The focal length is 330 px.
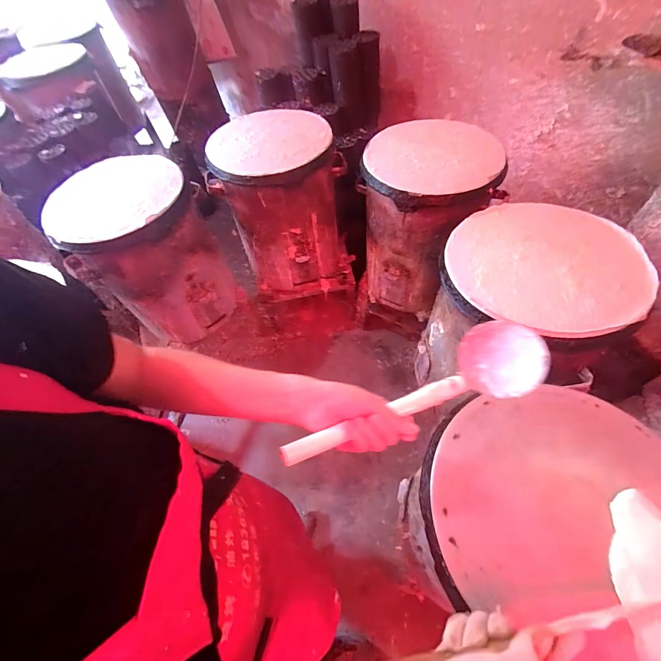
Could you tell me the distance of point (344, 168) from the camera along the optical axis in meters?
1.111

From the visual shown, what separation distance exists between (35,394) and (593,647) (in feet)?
1.971

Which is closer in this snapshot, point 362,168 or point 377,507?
point 362,168

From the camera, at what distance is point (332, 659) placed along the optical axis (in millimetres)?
925

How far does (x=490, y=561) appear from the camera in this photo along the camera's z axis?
1.398ft

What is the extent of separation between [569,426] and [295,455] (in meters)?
0.438

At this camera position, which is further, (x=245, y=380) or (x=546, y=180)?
(x=546, y=180)

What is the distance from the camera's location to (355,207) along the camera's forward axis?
133.5 cm

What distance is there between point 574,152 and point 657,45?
1.461 feet

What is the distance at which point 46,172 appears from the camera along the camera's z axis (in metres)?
1.303

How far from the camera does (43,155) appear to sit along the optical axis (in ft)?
4.209

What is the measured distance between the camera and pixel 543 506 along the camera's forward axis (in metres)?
0.451

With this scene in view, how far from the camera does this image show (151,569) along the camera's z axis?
0.210 meters

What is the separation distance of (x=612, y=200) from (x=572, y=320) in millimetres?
916

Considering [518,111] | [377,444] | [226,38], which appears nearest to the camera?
[377,444]

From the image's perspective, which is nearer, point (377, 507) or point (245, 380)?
point (245, 380)

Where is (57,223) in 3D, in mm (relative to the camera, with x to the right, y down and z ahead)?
(-693, -273, 848)

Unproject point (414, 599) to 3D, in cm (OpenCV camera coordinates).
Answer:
(25.1, 80.6, 99.9)

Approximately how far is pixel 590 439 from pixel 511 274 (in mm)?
326

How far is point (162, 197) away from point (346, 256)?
69.6cm

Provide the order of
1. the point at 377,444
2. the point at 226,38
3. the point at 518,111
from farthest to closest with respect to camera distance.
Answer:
the point at 226,38, the point at 518,111, the point at 377,444

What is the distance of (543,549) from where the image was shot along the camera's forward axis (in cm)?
42.4

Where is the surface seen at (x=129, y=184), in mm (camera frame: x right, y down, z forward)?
(-553, -400, 916)
